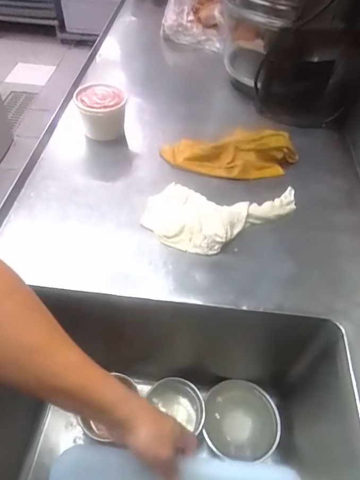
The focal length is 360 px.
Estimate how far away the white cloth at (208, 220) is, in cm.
63.0
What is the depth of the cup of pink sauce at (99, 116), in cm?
75.1
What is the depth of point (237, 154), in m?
0.694
